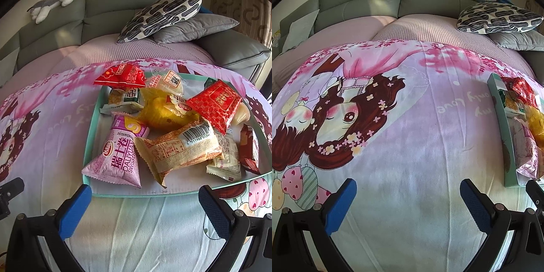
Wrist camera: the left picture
From where the picture was taken, the spot at (93, 117) is about 0.183 metres away.
The tray @ (183, 193) lies at roughly 0.128 metres from the camera.
Compared with the spot at (211, 115), the spot at (157, 97) is farther from the lens by 0.026 metres.
